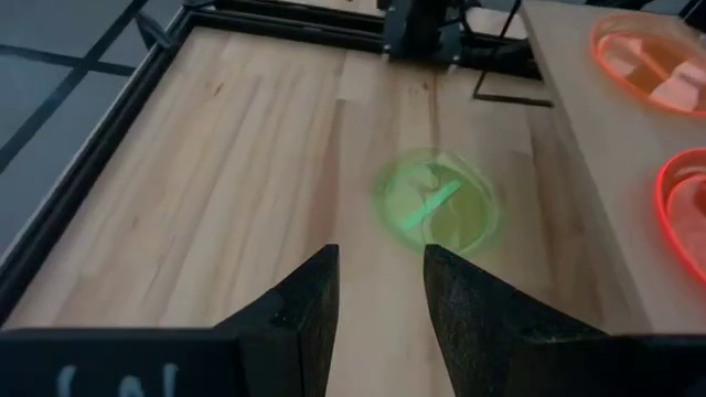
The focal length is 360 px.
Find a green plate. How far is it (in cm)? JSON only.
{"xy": [435, 204], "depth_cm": 43.2}
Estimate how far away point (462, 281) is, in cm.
7.9
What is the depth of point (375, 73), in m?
0.550
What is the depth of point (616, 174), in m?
0.283
